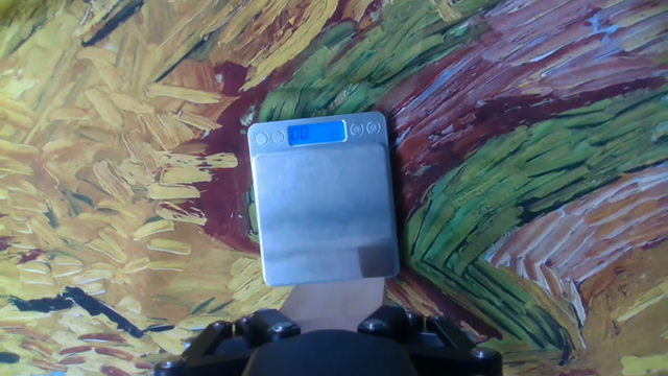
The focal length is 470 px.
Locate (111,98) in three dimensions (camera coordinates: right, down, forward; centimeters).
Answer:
(-17.0, -6.4, 35.7)

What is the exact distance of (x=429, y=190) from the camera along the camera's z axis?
347 mm

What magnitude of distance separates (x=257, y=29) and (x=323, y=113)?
7.8cm

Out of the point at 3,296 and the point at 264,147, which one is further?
the point at 3,296

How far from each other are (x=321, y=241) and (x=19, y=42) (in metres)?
0.272

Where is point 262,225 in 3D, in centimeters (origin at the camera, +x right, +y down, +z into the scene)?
(-5.5, 3.0, 34.4)

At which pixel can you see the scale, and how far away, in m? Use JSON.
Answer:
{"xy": [326, 215], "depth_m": 0.341}

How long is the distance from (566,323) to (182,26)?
35.7 cm

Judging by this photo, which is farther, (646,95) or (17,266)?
(17,266)

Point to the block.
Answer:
[333, 299]

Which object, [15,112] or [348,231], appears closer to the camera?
[348,231]

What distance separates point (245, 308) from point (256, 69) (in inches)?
7.13

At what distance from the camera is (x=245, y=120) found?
0.349 m

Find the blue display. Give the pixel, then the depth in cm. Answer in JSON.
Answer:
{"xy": [317, 133], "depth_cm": 34.0}

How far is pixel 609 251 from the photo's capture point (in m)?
0.343

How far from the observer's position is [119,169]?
36.1 centimetres

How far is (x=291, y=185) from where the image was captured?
34.1cm

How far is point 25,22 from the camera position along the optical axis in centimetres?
35.1

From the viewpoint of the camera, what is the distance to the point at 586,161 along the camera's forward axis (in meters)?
0.339

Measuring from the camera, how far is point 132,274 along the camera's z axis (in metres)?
0.365
